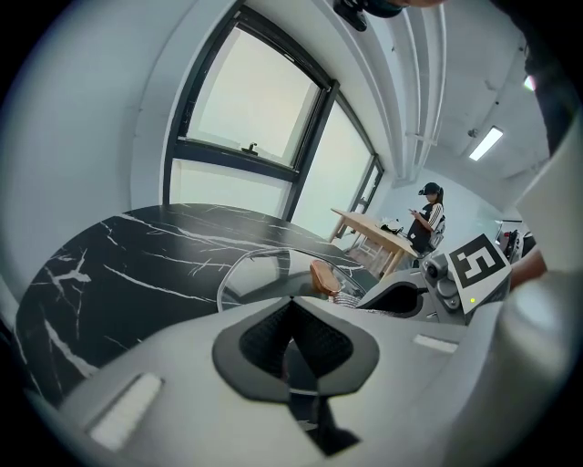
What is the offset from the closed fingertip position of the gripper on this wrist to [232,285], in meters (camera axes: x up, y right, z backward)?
(-0.039, -0.104, -0.099)

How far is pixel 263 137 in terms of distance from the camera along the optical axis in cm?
81.8

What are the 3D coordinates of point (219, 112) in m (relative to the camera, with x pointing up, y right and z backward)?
(0.645, -0.387, -0.562)

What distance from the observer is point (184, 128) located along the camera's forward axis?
440mm

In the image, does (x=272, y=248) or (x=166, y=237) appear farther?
(x=272, y=248)

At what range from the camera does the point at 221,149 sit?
24.82 inches

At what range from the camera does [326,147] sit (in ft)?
4.04

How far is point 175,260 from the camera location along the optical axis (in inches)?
8.01

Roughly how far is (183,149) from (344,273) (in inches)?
33.22

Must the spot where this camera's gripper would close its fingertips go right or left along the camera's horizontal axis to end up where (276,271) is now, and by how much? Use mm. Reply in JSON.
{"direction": "left", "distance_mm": 38}

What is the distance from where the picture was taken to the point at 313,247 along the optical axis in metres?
0.44

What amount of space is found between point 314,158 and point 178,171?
110.1cm

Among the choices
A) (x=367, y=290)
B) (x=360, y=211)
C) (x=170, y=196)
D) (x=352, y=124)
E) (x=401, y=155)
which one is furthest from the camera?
(x=360, y=211)

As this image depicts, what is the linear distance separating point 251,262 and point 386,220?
150.4 cm

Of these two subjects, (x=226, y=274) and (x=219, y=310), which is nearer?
(x=219, y=310)

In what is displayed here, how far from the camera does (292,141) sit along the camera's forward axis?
97.7 cm

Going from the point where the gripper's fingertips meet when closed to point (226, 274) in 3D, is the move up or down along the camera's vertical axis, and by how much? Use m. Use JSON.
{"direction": "down", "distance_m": 0.025}

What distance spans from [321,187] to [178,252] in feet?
4.92

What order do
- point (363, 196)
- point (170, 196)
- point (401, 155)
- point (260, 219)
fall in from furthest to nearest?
point (363, 196) > point (401, 155) > point (170, 196) > point (260, 219)

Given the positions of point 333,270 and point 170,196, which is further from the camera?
point 170,196

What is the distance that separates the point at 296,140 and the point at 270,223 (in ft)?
2.80

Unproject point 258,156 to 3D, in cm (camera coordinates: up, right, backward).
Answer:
(48.0, -21.1, -81.5)

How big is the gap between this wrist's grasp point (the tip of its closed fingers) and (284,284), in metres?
0.15

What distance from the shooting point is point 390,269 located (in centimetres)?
88.0

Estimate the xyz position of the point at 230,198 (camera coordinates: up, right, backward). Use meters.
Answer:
(0.217, -0.404, -0.869)

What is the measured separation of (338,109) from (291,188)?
0.96 metres

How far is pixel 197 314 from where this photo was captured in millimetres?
145
